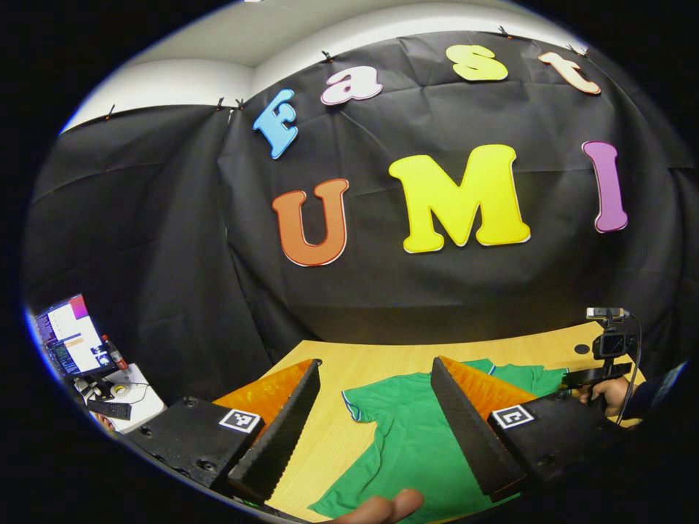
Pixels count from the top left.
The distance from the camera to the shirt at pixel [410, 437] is 0.31 m.
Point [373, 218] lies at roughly 0.65 m from the camera.
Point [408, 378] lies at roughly 0.50 m from the camera.
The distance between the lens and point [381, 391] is 0.48 m.
